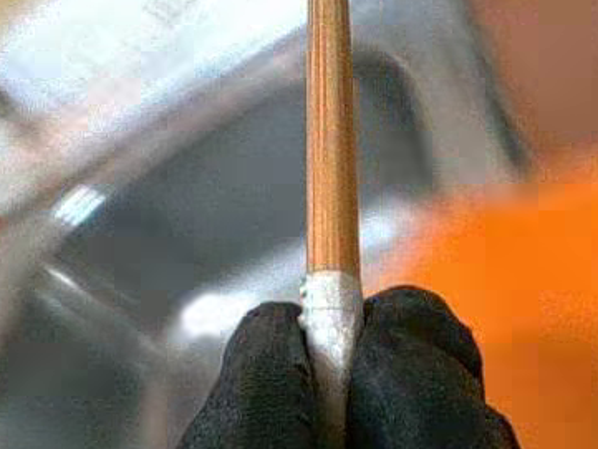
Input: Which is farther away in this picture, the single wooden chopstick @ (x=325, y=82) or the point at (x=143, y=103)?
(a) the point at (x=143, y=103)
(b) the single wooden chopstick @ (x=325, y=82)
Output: (a) the point at (x=143, y=103)
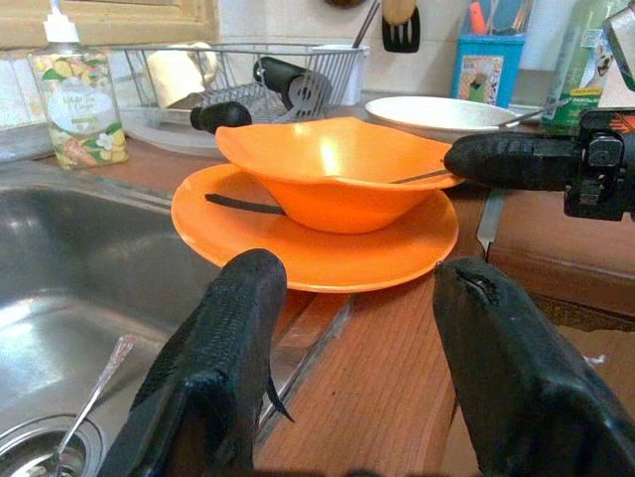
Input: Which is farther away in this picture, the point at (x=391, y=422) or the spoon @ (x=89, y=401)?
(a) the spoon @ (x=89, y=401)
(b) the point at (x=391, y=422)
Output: (a) the spoon @ (x=89, y=401)
